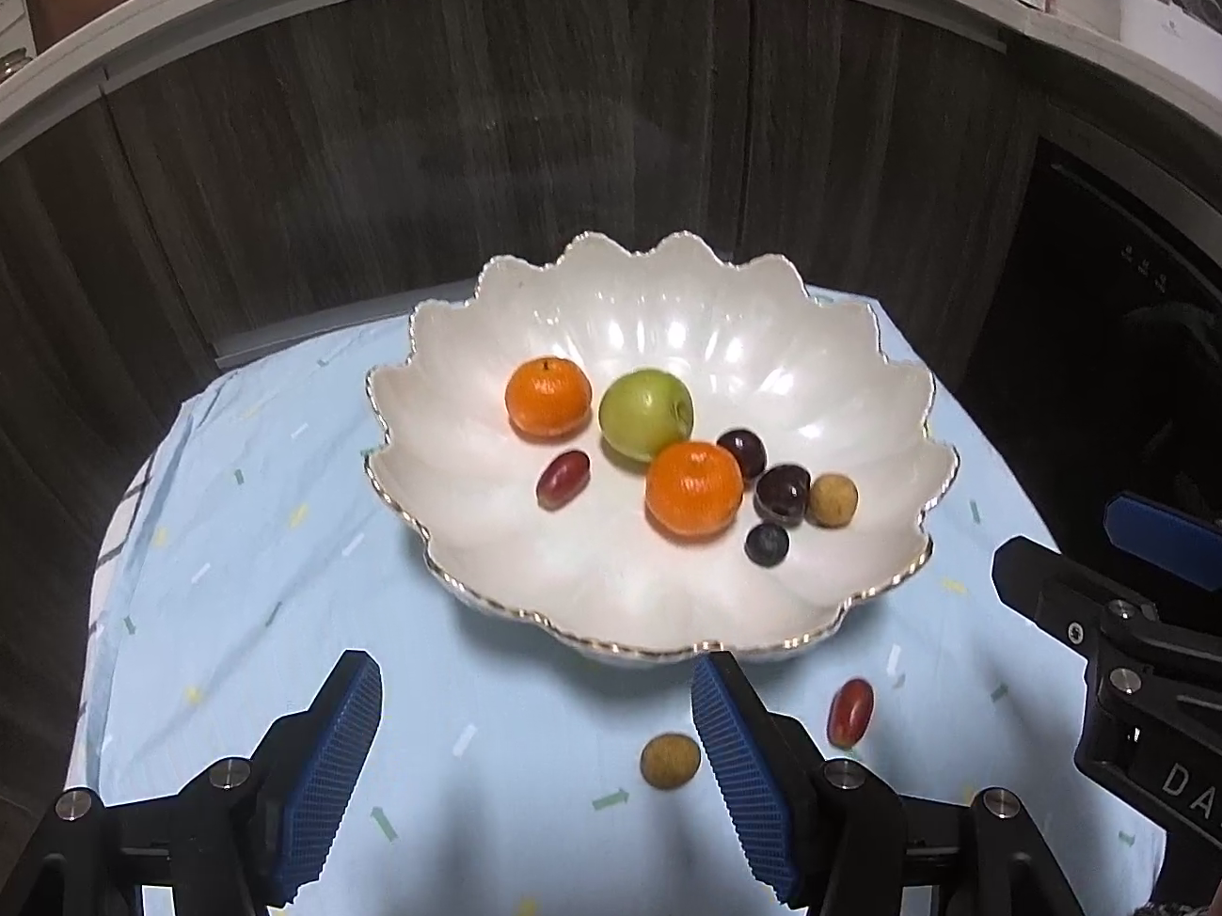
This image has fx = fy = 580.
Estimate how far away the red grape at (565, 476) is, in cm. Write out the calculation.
Physical span ≈ 3.5 cm
Endpoints: (539, 503), (587, 455)
Span in pixels = √((587 − 539)² + (503 − 455)²) = 68 px
Distance from the camera = focal length × physical span ÷ span in pixels = 580 × 3.5 ÷ 68 = 29.9 cm
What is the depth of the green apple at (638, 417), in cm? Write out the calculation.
Physical span ≈ 5.1 cm
Endpoints: (603, 440), (686, 387)
Span in pixels = √((686 − 603)² + (440 − 387)²) = 98 px
Distance from the camera = focal length × physical span ÷ span in pixels = 580 × 5.1 ÷ 98 = 30.2 cm
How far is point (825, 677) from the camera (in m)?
0.23
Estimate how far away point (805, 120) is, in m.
0.44
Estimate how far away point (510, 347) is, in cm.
34.4
